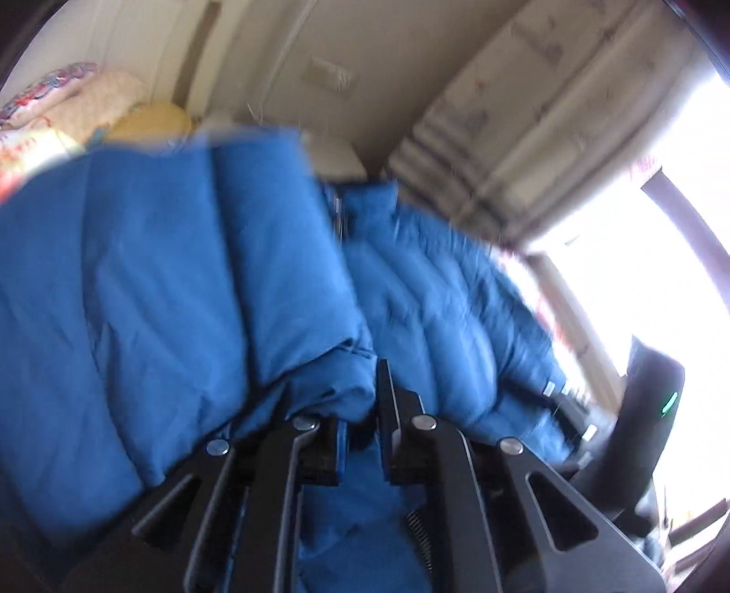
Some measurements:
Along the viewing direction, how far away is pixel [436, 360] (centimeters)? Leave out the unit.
16.3

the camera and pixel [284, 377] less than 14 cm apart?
yes

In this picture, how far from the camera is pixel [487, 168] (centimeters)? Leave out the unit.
60.0

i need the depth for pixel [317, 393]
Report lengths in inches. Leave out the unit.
3.3

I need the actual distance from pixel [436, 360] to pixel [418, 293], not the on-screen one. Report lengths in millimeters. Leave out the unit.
46

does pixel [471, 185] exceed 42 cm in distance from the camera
yes

